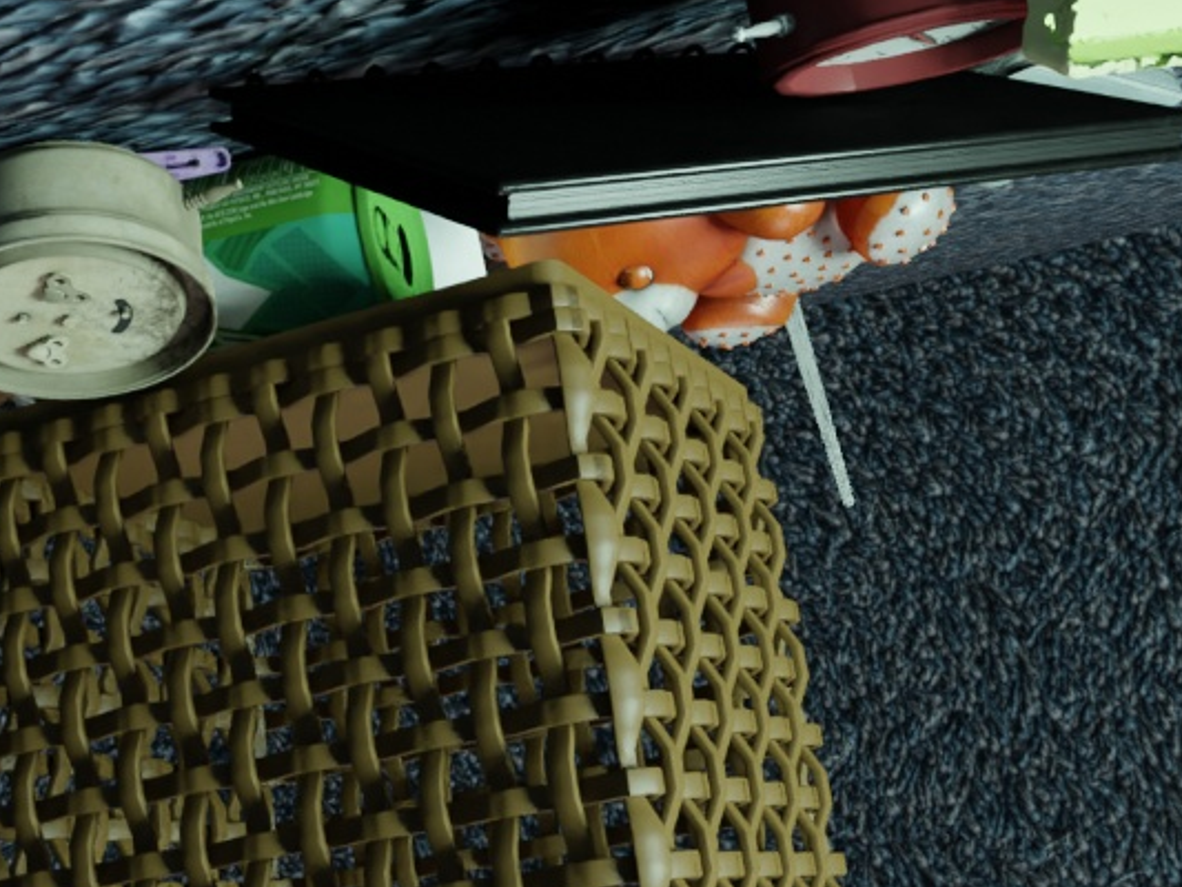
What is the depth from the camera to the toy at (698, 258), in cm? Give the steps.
Edges: (502, 261), (956, 207)
Actual size parallel to the image plane: about 19.0 cm
Size in the image = sqrt((956 - 502)^2 + (261 - 207)^2) = 457 px
Focal length: about 2030 px
Depth = focal length * actual size / size in the image = 2030 * 19.0 / 457 = 84.4 cm
